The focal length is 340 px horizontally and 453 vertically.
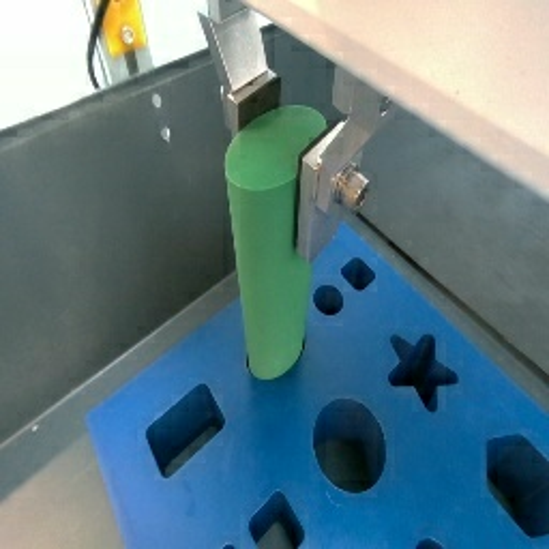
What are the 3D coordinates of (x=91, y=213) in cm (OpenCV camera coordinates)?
(-13.0, -3.3, 24.4)

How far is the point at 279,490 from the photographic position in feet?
0.607

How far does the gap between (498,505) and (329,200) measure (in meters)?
0.165

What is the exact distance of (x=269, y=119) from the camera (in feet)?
0.442

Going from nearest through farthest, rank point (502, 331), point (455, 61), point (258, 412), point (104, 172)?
point (455, 61)
point (258, 412)
point (104, 172)
point (502, 331)

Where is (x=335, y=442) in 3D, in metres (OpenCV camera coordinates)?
(0.048, 0.091, 0.240)

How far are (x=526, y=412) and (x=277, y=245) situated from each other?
18.6 centimetres

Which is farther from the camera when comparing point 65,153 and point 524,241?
point 524,241

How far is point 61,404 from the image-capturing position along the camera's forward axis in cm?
26.4

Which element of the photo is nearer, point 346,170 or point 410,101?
point 410,101

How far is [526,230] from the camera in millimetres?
282

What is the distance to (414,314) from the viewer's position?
24.6cm

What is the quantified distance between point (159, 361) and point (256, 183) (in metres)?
0.149

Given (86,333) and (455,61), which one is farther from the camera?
(86,333)

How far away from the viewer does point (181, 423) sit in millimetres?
227

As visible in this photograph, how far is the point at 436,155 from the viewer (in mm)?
329

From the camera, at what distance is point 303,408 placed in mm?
210

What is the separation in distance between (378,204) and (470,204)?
8.8 centimetres

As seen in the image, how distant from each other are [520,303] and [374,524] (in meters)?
0.207

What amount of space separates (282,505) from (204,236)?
0.183 m

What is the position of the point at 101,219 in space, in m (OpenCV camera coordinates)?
(-0.125, -0.031, 0.249)

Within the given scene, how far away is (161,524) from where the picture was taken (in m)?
0.177

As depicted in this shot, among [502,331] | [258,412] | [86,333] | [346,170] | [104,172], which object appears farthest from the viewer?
[502,331]
